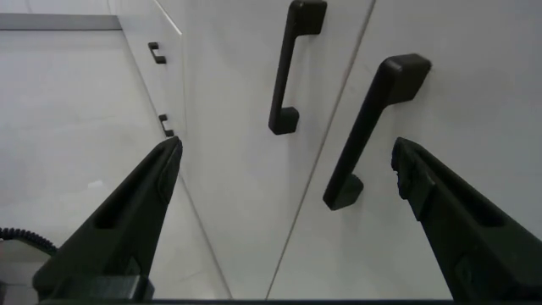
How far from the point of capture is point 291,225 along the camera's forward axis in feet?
0.90

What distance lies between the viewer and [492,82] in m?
0.11

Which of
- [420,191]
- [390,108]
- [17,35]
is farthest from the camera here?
[17,35]

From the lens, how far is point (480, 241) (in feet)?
0.23

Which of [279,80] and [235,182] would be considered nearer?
[279,80]

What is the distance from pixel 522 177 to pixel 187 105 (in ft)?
1.87

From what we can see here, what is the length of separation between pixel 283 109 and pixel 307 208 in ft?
0.29

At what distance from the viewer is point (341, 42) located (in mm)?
166

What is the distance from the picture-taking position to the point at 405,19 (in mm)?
134

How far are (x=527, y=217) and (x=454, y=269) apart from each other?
57 millimetres

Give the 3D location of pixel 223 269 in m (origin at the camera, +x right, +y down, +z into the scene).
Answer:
(-0.101, 0.264, 0.629)

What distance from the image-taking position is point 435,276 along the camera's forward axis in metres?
0.15

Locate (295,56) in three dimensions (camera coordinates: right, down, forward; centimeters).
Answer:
(2.0, -7.4, 21.0)

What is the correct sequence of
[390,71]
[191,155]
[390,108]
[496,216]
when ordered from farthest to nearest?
[191,155]
[390,108]
[390,71]
[496,216]

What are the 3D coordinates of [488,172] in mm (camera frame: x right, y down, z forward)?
(95, 8, 118)

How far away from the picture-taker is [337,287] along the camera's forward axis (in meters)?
0.23

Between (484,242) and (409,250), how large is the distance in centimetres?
10.2

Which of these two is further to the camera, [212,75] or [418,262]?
[212,75]

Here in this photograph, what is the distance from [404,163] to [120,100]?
1.32m

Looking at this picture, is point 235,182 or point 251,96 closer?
point 251,96

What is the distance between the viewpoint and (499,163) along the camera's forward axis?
4.47 inches

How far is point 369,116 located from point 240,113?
212 millimetres

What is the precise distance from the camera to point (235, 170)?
400mm
